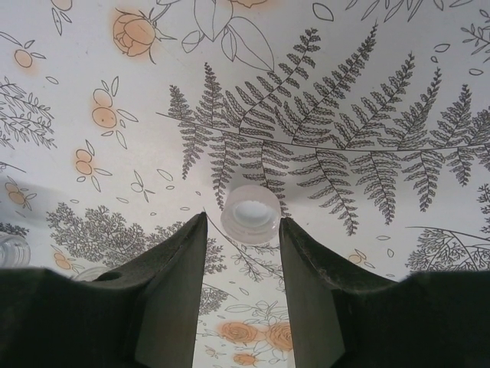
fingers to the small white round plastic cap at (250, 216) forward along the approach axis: 0.2 inches
